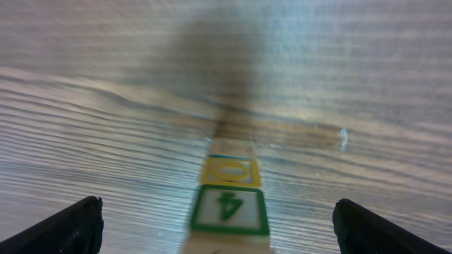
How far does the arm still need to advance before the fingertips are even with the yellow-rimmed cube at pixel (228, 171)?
2.5 centimetres

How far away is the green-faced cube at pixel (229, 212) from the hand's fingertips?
0.9 centimetres

